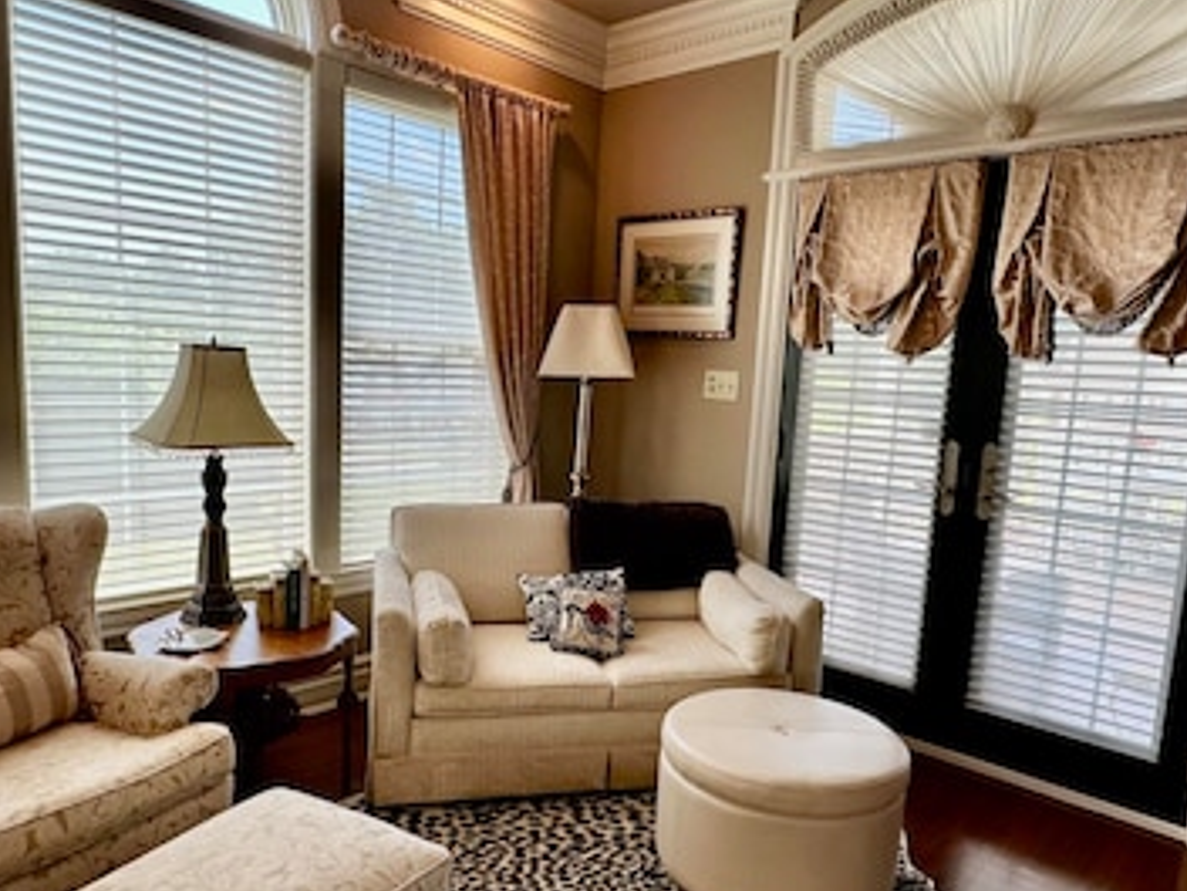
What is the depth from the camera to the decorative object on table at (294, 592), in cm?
251.8
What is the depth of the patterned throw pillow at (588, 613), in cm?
285.4
